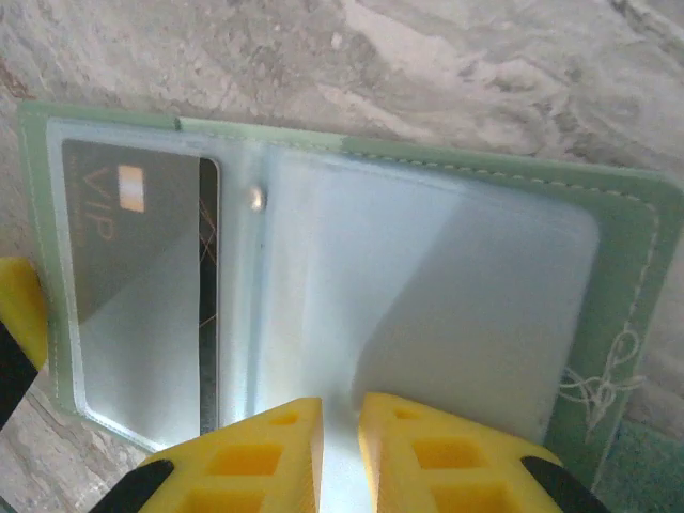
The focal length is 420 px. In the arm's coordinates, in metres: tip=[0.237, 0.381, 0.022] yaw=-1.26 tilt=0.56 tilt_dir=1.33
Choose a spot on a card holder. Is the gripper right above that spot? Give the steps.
Card holder: at (622, 268)
Spot straight below the gripper: (354, 408)
Error right in the image ≈ 0.049 m
Error up in the image ≈ 0.036 m
Image right, in the arm's axes = (cos(yaw), sin(yaw)) = (cos(-1.26), sin(-1.26)) = (0.306, -0.952)
Image up, in the arm's axes = (-sin(yaw), cos(yaw)) = (0.952, 0.306)
Move = error right × image right + error up × image up = 0.049 × (0.306, -0.952) + 0.036 × (0.952, 0.306) = (0.049, -0.036) m
Target = tip + move = (0.237, 0.381) + (0.049, -0.036) = (0.286, 0.345) m
Distance to move = √(0.049² + (-0.036)²) = 0.061 m
Lined up (within 0.02 m)? 0.061 ≥ 0.02, so no
